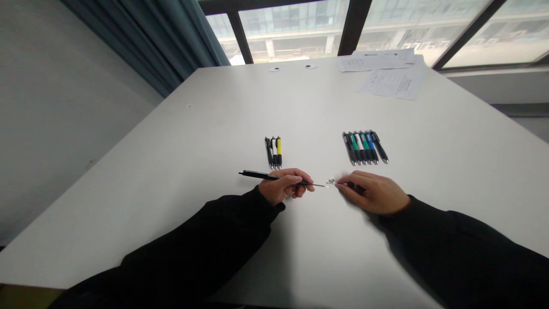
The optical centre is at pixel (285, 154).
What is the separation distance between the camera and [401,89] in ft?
1.697

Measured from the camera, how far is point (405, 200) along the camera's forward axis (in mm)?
222

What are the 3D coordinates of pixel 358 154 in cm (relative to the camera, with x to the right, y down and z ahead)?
(18.8, -0.1, 34.4)

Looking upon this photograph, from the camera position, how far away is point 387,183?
0.757 feet

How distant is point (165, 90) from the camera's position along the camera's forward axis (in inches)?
42.93

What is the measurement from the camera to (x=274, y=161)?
1.152ft

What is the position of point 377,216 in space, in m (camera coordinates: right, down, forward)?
(0.172, 0.153, 0.249)

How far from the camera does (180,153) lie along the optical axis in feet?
1.278

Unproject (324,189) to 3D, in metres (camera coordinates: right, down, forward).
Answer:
(0.088, 0.105, 0.304)

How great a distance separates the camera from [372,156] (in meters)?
0.335

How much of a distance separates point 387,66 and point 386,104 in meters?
0.369

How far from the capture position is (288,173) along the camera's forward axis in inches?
10.14

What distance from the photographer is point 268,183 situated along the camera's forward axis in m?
0.236

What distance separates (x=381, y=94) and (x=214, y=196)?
2.341ft
